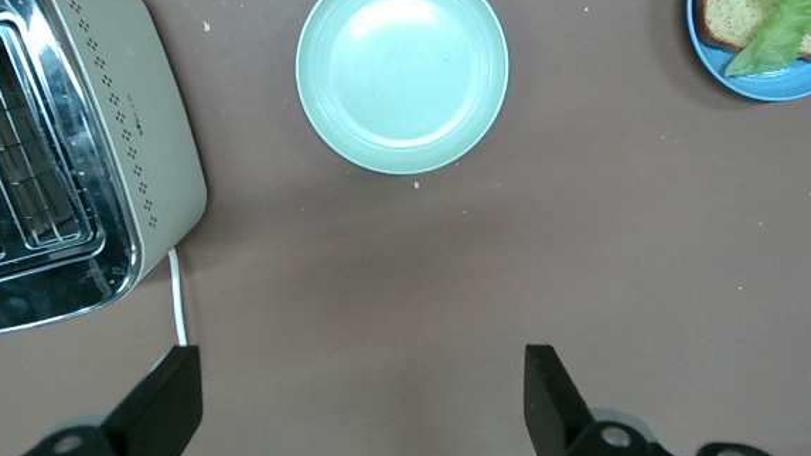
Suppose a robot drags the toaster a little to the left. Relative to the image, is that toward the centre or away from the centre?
away from the centre
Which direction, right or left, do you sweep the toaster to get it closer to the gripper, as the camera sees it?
right
